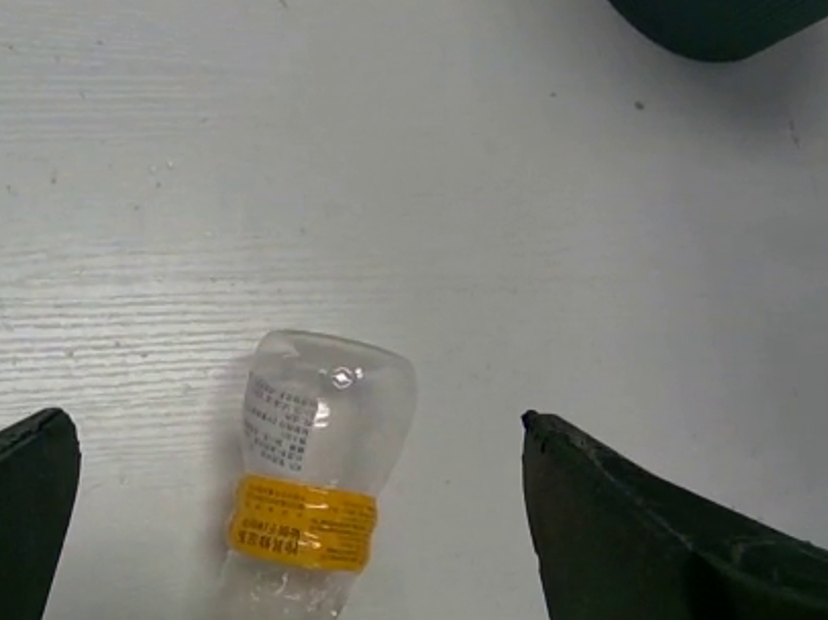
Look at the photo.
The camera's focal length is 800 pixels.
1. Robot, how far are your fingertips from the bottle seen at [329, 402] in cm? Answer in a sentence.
Measured at the fingertips, my distance to the bottle seen at [329, 402] is 14.2 cm.
